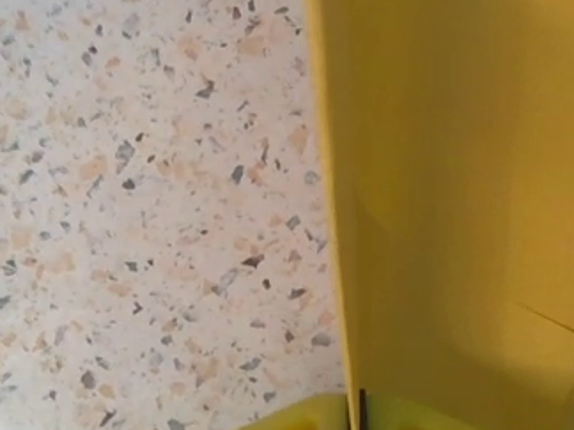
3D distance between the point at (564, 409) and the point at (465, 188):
0.04 m.
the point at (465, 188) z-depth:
0.11 m.
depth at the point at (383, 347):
0.10 m.
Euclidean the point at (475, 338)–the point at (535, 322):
0.01 m.
